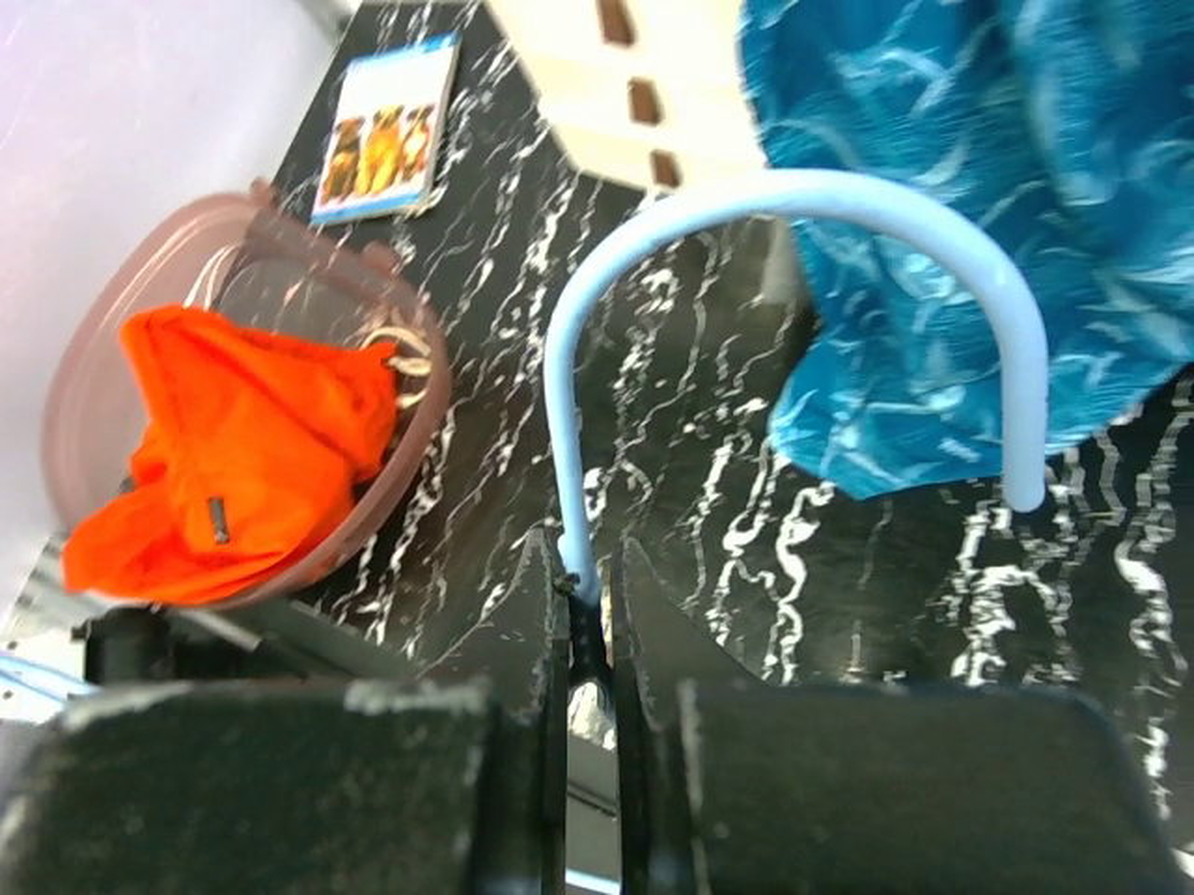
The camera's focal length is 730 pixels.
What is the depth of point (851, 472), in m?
0.545
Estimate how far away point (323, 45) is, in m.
0.933
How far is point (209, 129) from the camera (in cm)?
85.2
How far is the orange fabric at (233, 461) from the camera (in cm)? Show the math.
Real span ≈ 23.2 cm
Opposite edges: (208, 601), (258, 331)
Span in the image = √((258 − 208)² + (601 − 331)²) = 275 px
Depth = focal length × real span ÷ span in the image = 730 × 23.2 ÷ 275 = 61.6 cm
